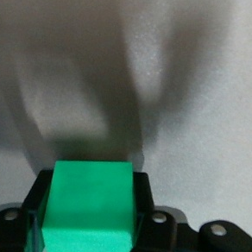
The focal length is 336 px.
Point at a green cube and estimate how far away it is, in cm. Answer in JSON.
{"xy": [89, 218], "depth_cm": 12.6}
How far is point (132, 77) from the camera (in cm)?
13.5
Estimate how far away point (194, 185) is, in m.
0.17
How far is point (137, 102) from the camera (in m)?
0.14
